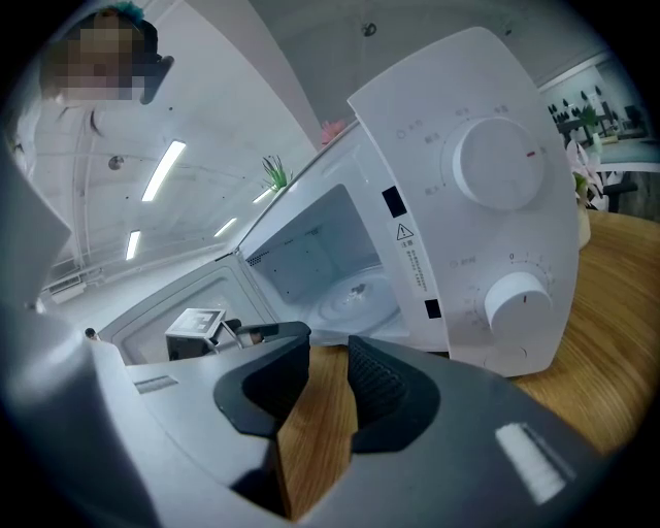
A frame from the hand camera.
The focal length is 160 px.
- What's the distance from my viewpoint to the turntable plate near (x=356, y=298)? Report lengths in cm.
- 31.0 centimetres.
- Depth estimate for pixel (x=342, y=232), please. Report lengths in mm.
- 458 millimetres.
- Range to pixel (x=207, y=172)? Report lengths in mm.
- 2629 millimetres.
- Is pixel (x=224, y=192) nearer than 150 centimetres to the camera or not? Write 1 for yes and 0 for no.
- 0
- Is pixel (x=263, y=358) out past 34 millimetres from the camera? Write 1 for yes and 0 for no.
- 1
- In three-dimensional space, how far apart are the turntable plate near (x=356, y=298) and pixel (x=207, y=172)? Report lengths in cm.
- 411.3 centimetres.
